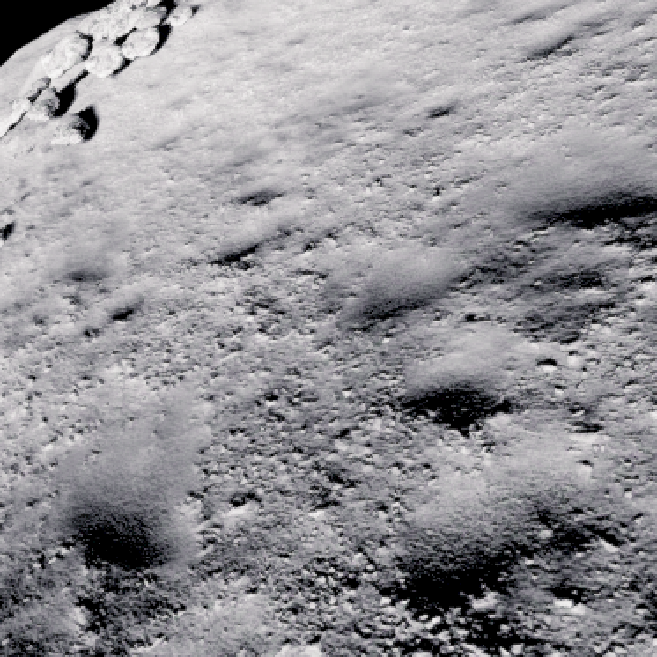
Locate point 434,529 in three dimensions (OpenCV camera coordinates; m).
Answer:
(0.54, 1.01, 2.87)

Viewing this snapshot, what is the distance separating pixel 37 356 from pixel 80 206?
11.0 feet

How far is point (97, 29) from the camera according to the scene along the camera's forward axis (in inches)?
510

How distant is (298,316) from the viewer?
484cm

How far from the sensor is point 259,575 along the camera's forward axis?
313 centimetres

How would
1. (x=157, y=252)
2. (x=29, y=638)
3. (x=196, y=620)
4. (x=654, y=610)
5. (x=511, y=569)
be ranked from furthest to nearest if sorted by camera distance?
(x=157, y=252), (x=29, y=638), (x=196, y=620), (x=511, y=569), (x=654, y=610)

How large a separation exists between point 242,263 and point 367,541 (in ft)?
11.5

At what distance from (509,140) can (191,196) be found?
4.11 metres

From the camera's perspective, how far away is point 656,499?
98.2 inches

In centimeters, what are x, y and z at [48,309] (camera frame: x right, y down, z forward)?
(-330, -24, 675)

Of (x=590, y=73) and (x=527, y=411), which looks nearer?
(x=527, y=411)

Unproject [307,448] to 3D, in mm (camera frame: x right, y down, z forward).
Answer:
(-131, 768, 3663)

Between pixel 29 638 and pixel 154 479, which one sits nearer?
pixel 29 638

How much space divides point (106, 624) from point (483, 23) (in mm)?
7771

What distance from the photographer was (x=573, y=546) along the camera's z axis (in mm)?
2506

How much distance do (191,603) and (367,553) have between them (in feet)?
3.48

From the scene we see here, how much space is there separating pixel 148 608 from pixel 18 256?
6551 millimetres

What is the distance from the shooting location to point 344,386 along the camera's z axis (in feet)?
12.9

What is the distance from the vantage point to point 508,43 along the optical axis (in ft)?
21.8

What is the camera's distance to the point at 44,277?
7411 millimetres

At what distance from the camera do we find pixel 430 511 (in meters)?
2.94

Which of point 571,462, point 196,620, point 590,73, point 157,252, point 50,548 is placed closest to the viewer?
point 571,462

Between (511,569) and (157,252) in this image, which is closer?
(511,569)
